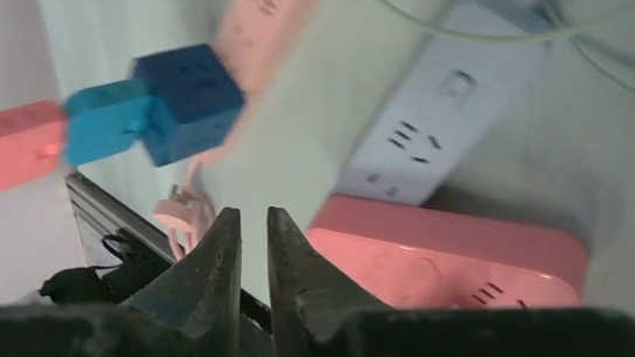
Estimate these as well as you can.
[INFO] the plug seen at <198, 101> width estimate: 2.5 inches
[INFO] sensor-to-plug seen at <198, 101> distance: 13.3 inches
